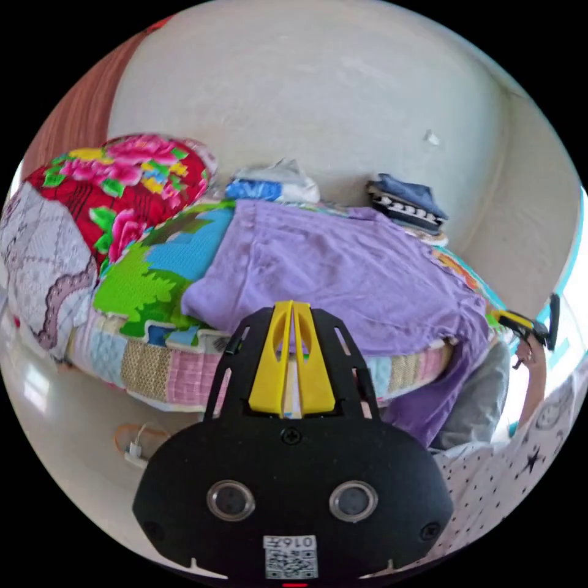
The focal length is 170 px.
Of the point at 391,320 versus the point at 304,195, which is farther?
the point at 304,195

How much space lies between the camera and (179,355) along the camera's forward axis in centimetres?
21.7

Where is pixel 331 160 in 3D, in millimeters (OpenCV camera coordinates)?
(232, -949, 945)

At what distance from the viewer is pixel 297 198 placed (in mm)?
752

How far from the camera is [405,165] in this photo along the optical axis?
940mm

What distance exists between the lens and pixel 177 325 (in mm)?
227

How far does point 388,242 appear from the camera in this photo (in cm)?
60.9

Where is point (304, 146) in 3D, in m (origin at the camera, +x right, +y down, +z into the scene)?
(0.046, -1.003, 0.866)

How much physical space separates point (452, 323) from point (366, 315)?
275 mm

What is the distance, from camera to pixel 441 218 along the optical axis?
768 mm

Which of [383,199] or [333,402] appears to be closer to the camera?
[333,402]

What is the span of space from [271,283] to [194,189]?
64.8 centimetres

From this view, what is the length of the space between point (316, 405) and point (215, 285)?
269mm

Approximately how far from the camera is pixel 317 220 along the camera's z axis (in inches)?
25.51

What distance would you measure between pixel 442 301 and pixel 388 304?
222 mm

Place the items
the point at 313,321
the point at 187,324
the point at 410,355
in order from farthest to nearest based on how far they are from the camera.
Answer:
the point at 410,355 → the point at 187,324 → the point at 313,321

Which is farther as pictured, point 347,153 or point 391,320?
point 347,153

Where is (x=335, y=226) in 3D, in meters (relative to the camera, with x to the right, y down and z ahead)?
(0.148, -0.289, 0.636)

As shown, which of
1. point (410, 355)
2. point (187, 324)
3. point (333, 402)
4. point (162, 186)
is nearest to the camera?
point (333, 402)

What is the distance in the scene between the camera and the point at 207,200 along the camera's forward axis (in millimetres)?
687

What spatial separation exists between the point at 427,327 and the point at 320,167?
3.868 feet

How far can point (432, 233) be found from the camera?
2.876 feet

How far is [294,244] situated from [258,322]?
38.9 centimetres
